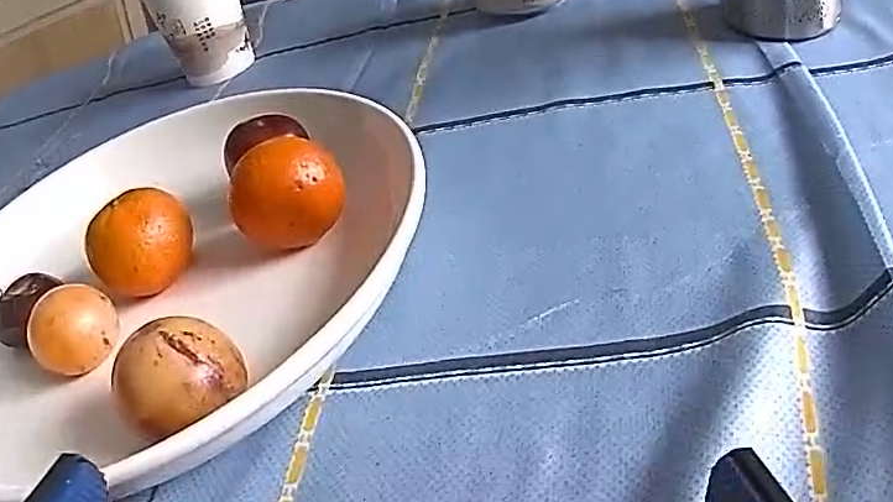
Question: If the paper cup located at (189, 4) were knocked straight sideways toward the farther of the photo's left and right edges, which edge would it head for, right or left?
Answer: Right

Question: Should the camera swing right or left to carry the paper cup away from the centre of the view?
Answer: Right

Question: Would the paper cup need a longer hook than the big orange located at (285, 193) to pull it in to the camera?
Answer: Yes

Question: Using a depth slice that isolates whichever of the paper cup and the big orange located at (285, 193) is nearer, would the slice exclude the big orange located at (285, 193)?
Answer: No

